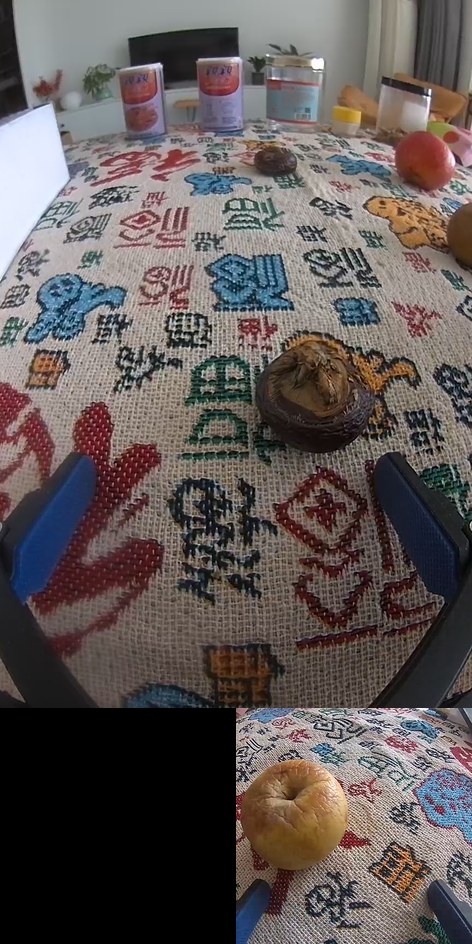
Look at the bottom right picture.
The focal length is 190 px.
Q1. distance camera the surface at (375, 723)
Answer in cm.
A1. Around 24 cm.

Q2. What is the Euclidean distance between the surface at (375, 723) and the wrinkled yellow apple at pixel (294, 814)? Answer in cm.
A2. 22 cm

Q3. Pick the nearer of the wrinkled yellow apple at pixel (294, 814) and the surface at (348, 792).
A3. The wrinkled yellow apple at pixel (294, 814) is nearer the lens.

